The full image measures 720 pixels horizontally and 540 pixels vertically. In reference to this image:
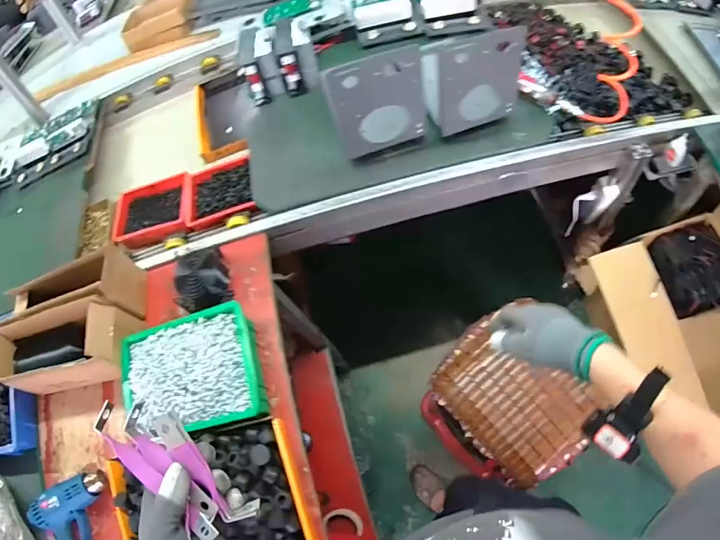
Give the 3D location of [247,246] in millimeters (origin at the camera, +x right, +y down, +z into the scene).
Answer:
(-202, -42, 793)

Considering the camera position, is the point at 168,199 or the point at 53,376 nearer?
the point at 53,376

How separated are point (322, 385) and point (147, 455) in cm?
75.0

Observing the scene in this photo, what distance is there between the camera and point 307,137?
2.776 ft

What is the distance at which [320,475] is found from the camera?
0.973m

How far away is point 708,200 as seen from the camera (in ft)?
2.717

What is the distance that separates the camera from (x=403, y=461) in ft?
4.110

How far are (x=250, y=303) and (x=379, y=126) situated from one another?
36.5 cm

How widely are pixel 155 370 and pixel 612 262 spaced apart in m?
0.878

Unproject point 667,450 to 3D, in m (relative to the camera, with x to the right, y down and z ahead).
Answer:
(0.271, 0.165, 0.311)

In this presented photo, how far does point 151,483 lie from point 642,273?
92.2 cm

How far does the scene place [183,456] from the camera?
1.085 feet

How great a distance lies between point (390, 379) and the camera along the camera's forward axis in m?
1.337

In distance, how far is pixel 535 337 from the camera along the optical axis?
17.36 inches

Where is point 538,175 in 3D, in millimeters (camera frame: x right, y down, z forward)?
(329, -178, 781)

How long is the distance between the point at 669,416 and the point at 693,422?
26 millimetres

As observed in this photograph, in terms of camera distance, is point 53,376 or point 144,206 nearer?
point 53,376

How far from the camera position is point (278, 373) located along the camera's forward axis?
0.697 meters

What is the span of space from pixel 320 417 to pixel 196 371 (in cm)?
48.1

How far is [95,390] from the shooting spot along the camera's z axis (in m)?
0.724
